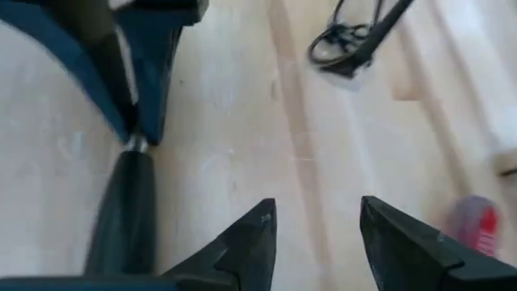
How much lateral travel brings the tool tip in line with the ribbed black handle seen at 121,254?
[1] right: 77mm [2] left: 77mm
2
